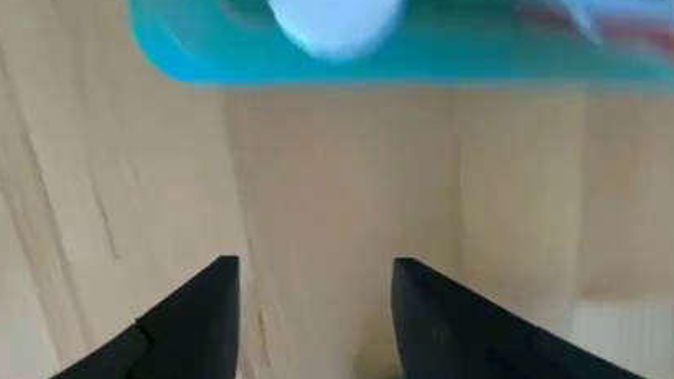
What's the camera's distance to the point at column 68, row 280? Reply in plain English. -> Estimated at 25.7 cm.
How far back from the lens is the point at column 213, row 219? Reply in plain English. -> That's 24.0 cm.
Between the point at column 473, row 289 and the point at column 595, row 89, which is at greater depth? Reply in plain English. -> Probably the point at column 473, row 289.
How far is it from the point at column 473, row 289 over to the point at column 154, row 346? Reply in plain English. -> Best guess: 20.1 cm.
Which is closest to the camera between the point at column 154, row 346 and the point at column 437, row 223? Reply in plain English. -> Pretty sure it's the point at column 154, row 346.
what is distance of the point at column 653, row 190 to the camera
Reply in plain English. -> Roughly 22.6 cm.
